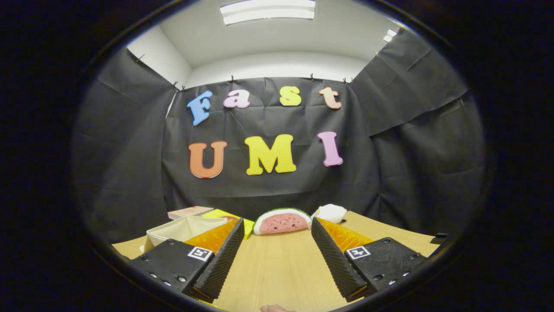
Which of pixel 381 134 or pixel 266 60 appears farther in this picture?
pixel 266 60

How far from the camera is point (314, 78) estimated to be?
123.2 centimetres

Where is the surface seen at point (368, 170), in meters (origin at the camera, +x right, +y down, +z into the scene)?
(0.711, 0.115, 0.963)

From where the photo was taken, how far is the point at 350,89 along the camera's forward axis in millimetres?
1205

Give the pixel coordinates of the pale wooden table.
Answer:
(277, 268)

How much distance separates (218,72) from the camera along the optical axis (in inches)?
52.20

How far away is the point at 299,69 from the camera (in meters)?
1.313

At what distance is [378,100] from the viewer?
2.814 ft

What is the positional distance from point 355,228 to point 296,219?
0.298 metres

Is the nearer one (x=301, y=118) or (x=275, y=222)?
(x=275, y=222)

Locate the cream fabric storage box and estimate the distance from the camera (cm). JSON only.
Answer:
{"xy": [181, 230], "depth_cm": 36.0}

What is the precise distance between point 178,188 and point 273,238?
0.875m

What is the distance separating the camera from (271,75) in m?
1.264

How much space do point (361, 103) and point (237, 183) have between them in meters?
1.387

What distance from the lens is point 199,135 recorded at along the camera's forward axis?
1.016 m

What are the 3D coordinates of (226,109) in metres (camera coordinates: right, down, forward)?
(-0.476, -0.492, 1.084)

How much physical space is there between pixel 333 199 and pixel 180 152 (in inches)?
51.99

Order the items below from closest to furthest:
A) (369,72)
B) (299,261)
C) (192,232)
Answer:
(299,261), (192,232), (369,72)

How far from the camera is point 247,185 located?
0.951 m
